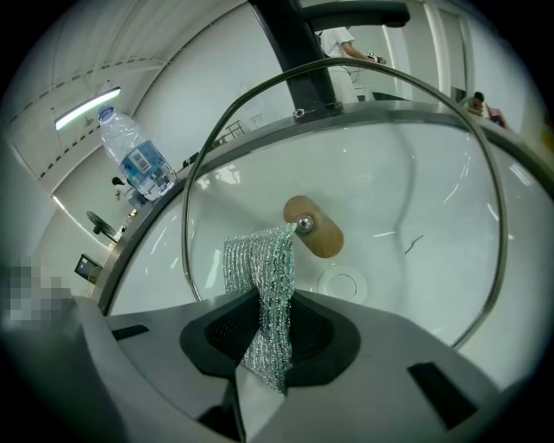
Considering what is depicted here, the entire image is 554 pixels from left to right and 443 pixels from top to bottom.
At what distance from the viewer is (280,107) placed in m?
1.768

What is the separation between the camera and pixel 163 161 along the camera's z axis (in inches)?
6.53

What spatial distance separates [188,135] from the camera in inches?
89.51

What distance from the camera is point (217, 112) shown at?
6.225 ft

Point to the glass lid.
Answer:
(408, 199)
